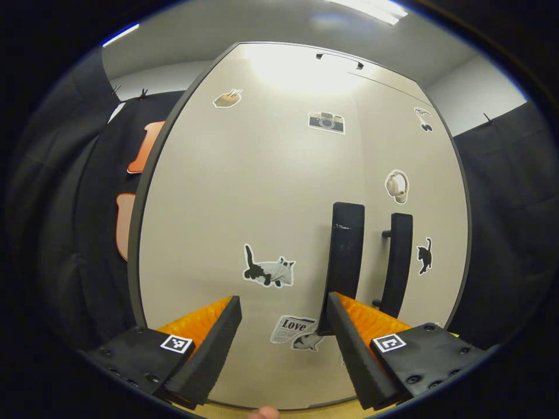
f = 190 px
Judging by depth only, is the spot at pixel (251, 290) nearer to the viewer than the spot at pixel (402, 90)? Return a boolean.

True

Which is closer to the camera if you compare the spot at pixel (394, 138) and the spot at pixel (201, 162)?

The spot at pixel (201, 162).

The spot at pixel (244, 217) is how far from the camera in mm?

193 mm.

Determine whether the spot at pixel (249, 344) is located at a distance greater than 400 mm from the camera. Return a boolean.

False

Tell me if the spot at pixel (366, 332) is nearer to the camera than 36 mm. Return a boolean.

False

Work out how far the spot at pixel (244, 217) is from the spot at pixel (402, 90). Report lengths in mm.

482 mm.

